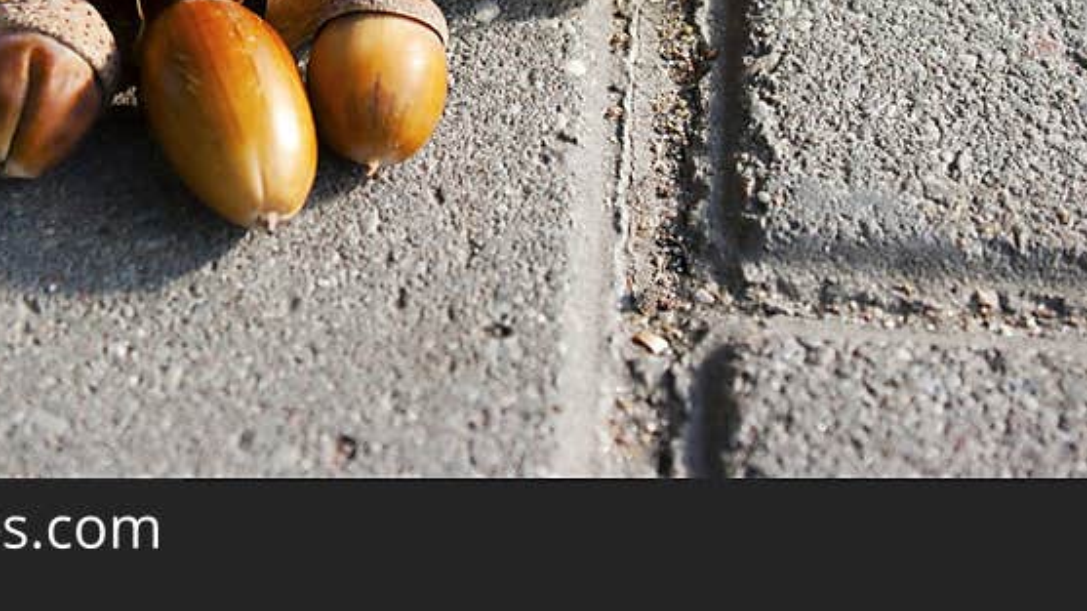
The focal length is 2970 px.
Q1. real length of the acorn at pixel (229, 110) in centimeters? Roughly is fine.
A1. 3 cm

